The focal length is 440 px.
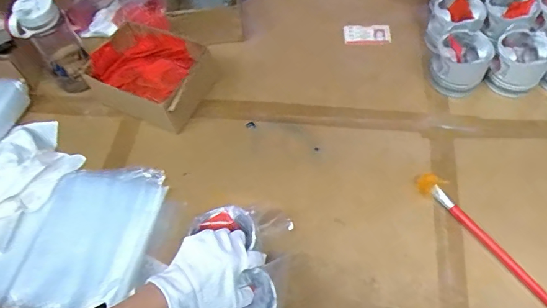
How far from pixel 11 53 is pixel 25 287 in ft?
1.338

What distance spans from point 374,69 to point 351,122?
0.476ft

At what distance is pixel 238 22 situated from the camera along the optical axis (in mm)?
902

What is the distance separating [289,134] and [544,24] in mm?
508

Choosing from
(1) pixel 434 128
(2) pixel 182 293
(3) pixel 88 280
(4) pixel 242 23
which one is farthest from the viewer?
(4) pixel 242 23

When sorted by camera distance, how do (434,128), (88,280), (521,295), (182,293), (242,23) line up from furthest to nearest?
(242,23) → (434,128) → (88,280) → (521,295) → (182,293)

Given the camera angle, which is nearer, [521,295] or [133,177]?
[521,295]

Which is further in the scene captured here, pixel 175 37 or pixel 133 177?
pixel 175 37

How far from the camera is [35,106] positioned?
87.0 cm

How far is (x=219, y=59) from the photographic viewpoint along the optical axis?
0.859 meters

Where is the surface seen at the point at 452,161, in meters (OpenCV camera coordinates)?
(0.299, 0.013, 0.740)

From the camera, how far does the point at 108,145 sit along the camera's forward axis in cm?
84.1

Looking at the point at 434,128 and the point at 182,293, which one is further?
the point at 434,128

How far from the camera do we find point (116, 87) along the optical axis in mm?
792

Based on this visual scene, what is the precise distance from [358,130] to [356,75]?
0.137 meters

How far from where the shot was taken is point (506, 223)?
69.3 cm

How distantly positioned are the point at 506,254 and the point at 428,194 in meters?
0.139

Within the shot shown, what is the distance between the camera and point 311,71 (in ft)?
2.873

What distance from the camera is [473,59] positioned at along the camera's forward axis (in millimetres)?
781

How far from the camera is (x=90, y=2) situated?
910mm

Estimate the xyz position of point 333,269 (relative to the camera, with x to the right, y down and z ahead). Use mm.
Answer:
(90, 172, 660)

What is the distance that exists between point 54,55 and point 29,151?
0.628 ft

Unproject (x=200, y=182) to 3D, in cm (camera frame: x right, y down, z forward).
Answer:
(-12.6, 4.9, 76.0)
